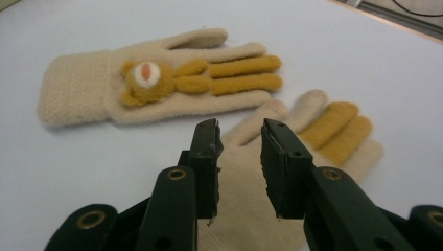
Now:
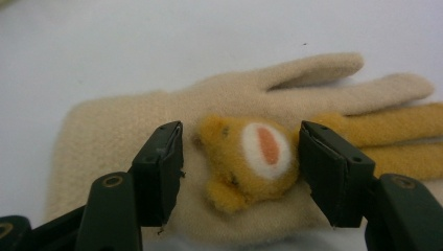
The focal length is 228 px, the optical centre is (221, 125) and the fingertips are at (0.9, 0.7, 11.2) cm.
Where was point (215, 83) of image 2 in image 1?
[138, 45]
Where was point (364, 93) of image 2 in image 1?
[224, 51]
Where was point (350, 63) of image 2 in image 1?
[216, 34]
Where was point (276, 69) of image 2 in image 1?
[173, 38]
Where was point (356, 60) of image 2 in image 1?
[221, 32]
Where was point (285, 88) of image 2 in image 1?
[180, 48]
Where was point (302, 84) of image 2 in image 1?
[191, 46]
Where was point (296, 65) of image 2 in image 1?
[185, 35]
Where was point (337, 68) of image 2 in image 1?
[210, 37]
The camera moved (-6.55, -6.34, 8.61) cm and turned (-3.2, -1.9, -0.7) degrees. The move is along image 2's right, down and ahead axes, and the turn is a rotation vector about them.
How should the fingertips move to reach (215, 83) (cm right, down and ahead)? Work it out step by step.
In image 1: (138, 45)
Lens distortion: small
Corrected for the turn = (138, 45) rotated by (3.2, 1.9, 0.7) degrees = (146, 30)
Disparity in x = 146 − 215 = -69 px
Pixels from centre = 146 − 221 = -75 px
Depth = (focal length × move right − pixels from centre × move ahead) / disparity = (228 × (-6.55) − (-75) × 8.61) / (-69) = (-1493.4 − (-645.75)) / (-69) = -847.65 / (-69) = 12.3 cm
Right of the camera = (x − centre x) × depth / focal length = (215 − 221) × 12.3 / 228 = -0.3 cm
Down from the camera = (y − centre y) × depth / focal length = (83 − 125) × 12.3 / 228 = -2.3 cm
Offset = (right, down, depth) − fingertips = (-0.3, -2.3, 12.3) − (0.9, 0.7, 11.2) = (-1.2, -3.0, 1.1) cm
Between the fingers? no
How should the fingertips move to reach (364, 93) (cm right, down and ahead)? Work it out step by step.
In image 1: (224, 51)
Lens distortion: small
Corrected for the turn = (224, 51) rotated by (3.2, 1.9, 0.7) degrees = (233, 37)
Disparity in x = 233 − 364 = -131 px
Pixels from centre = 233 − 221 = 12 px
Depth = (focal length × move right − pixels from centre × move ahead) / disparity = (228 × (-6.55) − 12 × 8.61) / (-131) = (-1493.4 − 103.32) / (-131) = -1596.72 / (-131) = 12.2 cm
Right of the camera = (x − centre x) × depth / focal length = (364 − 221) × 12.2 / 228 = 7.7 cm
Down from the camera = (y − centre y) × depth / focal length = (93 − 125) × 12.2 / 228 = -1.7 cm
Offset = (right, down, depth) − fingertips = (7.7, -1.7, 12.2) − (0.9, 0.7, 11.2) = (6.8, -2.4, 1.0) cm
Between the fingers? no
